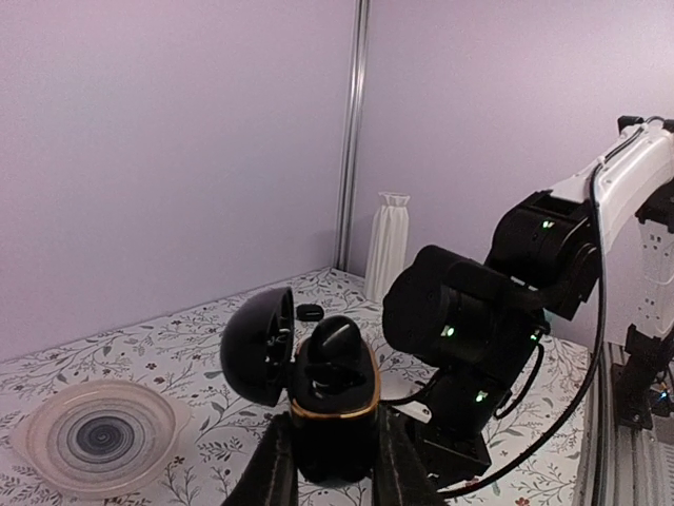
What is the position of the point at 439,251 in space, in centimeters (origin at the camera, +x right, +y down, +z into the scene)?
(6.6, 0.2, 21.8)

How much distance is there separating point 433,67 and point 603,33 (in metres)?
0.426

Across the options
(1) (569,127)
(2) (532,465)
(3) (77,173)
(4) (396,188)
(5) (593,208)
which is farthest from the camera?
(4) (396,188)

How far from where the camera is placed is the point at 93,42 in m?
0.407

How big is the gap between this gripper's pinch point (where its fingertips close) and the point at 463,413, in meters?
0.186

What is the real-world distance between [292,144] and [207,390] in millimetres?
570

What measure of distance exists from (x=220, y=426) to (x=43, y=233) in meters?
0.389

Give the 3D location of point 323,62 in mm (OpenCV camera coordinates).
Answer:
(-25, -460, 815)

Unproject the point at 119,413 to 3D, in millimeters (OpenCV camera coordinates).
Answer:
(-259, 200, 350)

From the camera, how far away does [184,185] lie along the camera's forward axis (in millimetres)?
615

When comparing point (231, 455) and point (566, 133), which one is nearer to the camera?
point (231, 455)

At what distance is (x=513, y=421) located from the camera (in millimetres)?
413

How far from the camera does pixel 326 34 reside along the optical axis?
79.9 cm

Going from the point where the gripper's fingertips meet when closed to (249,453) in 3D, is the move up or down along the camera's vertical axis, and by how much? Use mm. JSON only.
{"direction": "down", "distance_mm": 175}

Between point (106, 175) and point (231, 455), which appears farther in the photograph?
point (106, 175)

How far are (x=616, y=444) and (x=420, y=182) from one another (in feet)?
2.319

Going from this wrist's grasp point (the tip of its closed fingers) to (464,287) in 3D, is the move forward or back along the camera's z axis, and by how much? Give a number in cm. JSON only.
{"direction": "forward", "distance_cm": 11.1}

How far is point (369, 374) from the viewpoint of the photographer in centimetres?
8.4

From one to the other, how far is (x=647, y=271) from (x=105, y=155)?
31.62 inches

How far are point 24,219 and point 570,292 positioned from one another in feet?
2.132

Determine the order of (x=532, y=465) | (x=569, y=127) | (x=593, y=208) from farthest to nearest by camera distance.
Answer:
(x=569, y=127), (x=532, y=465), (x=593, y=208)

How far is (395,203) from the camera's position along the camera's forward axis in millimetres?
742

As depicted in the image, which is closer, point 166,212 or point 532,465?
point 532,465

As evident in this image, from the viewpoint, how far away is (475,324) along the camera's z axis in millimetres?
204

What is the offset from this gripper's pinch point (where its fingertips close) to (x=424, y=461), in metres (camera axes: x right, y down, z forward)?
(0.064, 0.098, 0.124)

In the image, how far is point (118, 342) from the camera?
0.516 metres

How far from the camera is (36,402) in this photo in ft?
1.089
